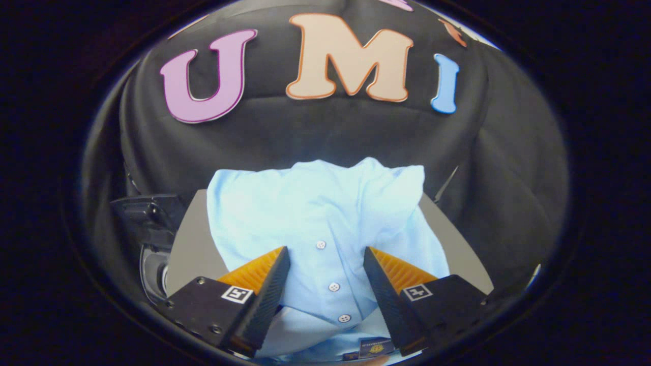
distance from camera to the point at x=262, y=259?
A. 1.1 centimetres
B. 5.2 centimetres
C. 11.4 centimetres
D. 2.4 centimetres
C

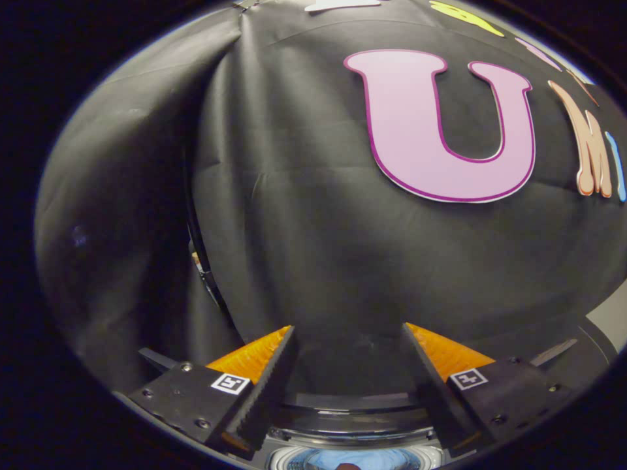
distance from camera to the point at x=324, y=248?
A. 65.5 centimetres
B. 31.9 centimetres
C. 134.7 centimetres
B

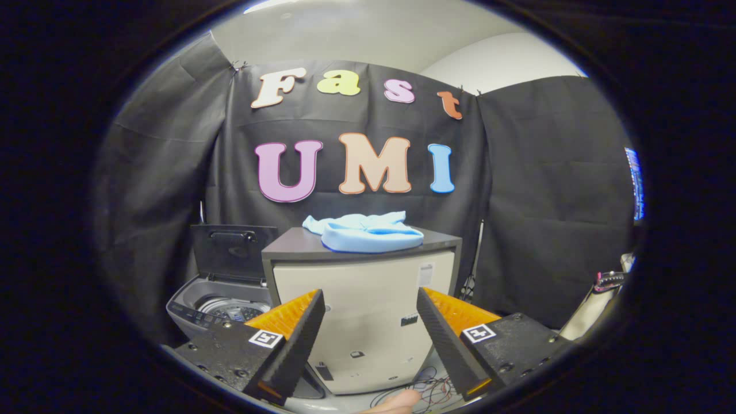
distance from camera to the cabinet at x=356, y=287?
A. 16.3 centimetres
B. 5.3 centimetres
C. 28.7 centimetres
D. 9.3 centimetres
C

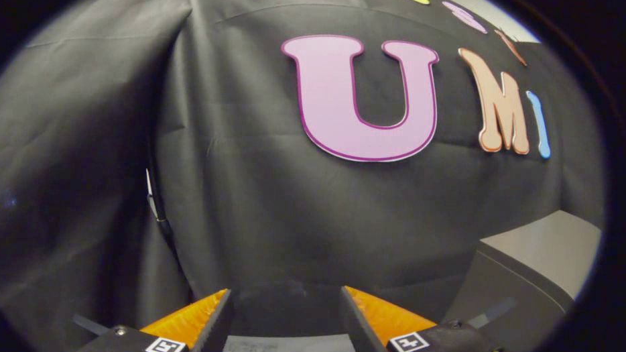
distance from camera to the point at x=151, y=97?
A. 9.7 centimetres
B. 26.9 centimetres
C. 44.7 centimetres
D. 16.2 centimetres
B

